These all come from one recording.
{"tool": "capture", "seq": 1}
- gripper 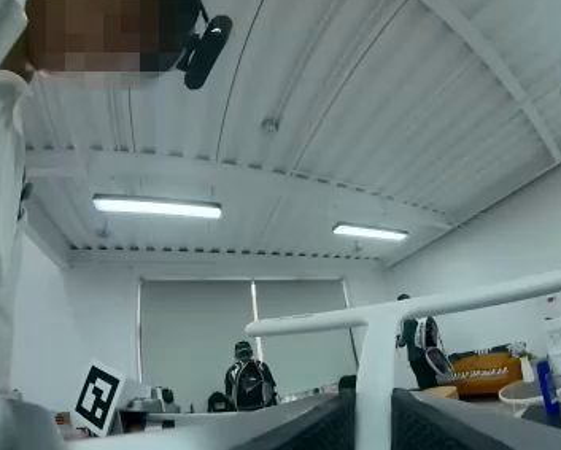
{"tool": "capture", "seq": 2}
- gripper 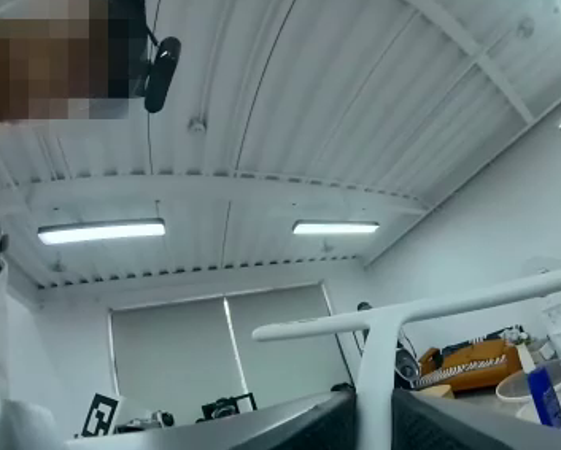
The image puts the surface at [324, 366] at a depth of 370 centimeters.
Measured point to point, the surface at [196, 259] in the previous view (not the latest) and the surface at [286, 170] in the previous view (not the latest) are 232 centimeters apart.
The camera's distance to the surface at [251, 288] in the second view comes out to 409 centimeters.
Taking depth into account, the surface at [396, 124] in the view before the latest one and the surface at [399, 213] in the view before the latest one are 137 centimeters apart.
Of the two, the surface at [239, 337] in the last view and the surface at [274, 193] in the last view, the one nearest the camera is the surface at [274, 193] in the last view.
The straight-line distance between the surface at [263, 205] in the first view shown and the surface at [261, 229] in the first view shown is 57 centimeters.
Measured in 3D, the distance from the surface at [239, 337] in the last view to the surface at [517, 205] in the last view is 450 centimeters.
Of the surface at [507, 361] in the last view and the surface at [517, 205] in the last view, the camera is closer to the surface at [507, 361] in the last view.
